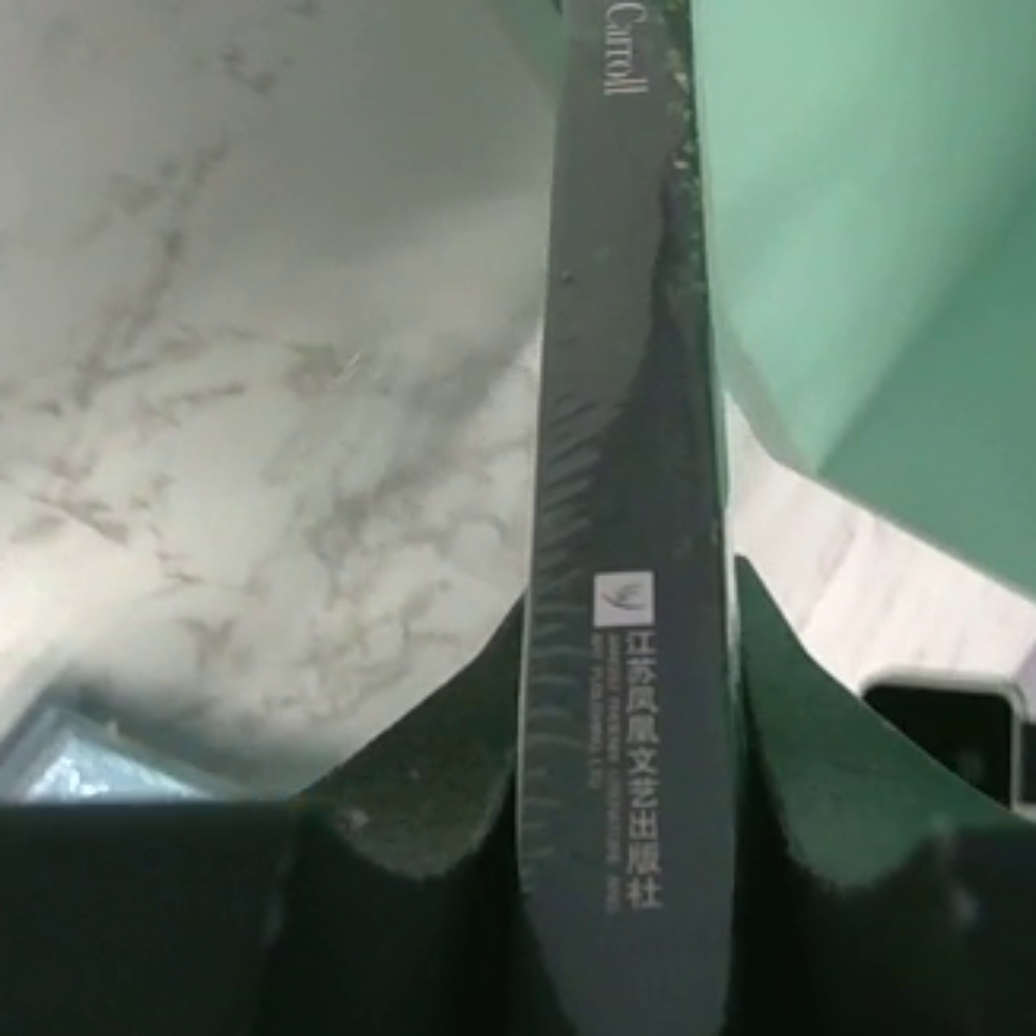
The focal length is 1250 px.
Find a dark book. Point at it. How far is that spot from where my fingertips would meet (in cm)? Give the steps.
Where the fingertips would meet: at (643, 589), depth ~ 14.9 cm
Dark book: at (627, 707), depth ~ 8.7 cm
Ahead = object depth - fingertip depth = 8.7 - 14.9 = -6.2 cm
Right of the fingertips ~ 0.0 cm
Down from the fingertips ~ 0.0 cm
Distance = sqrt(ahead**2 + right**2 + down**2) = sqrt((-6.2)**2 + 0.0**2 + 0.0**2) = 6.2 cm
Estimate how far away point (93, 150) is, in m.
0.213
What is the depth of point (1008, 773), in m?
0.323
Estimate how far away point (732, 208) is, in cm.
33.0
